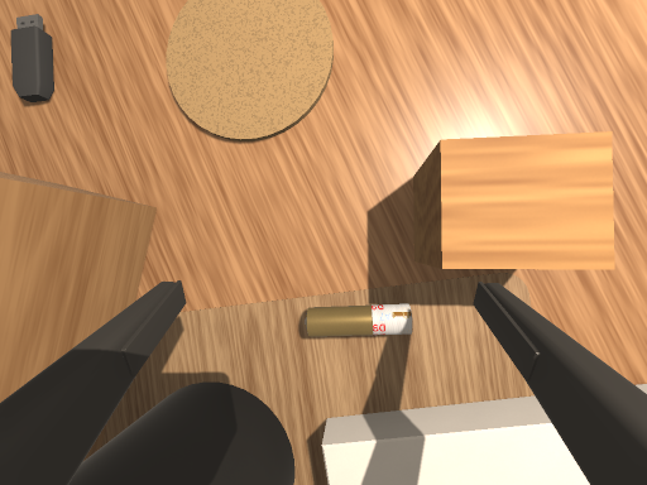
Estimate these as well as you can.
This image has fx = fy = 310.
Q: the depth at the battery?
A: Depth: 0.147 meters.
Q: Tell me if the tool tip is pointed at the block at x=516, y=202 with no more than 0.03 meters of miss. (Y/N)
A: N
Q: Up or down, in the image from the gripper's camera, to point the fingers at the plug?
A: Needs to go up.
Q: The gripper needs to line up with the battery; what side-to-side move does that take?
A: It's 0.015 meters to the right.
